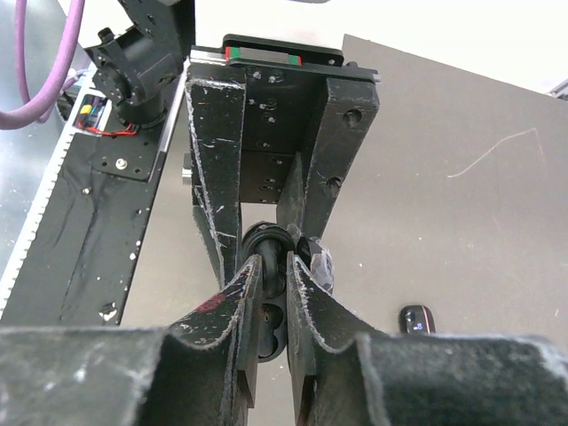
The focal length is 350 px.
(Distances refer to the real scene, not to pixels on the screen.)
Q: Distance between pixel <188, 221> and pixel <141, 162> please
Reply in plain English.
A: The segment joining pixel <188, 221> and pixel <141, 162> has a length of 9.6cm.
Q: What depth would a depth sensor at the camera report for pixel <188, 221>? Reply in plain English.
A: The depth of pixel <188, 221> is 44.4cm.
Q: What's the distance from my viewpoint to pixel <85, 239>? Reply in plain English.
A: Measured from the camera, pixel <85, 239> is 40.5cm away.
